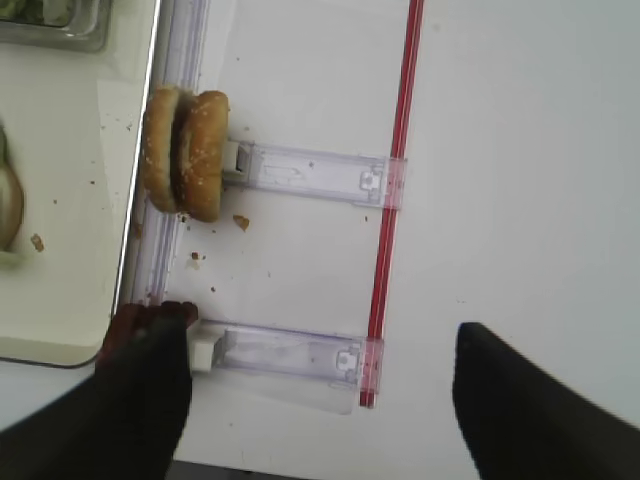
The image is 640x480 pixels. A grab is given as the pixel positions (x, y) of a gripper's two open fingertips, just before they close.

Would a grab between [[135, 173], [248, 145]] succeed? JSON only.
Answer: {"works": true}

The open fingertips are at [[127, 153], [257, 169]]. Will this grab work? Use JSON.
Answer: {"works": true}

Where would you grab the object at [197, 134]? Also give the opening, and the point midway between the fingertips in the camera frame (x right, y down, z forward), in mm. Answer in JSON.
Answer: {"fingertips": [[140, 146], [245, 161]], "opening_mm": 66, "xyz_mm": [-81, -44, 307]}

